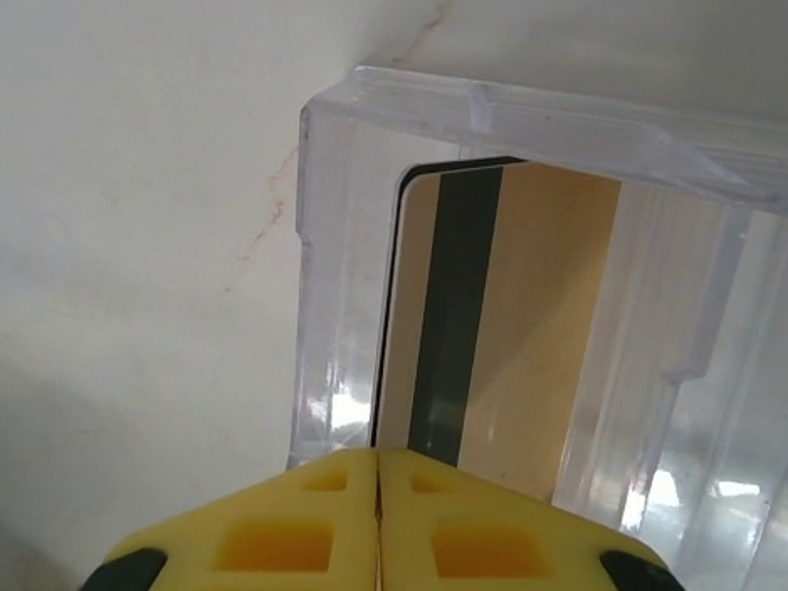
Hey, is the hand aimed at the pale yellow credit card at (511, 309) to within about 2in?
Yep
From the camera, how far is the pale yellow credit card at (511, 309)?
I'd say 4.5in.
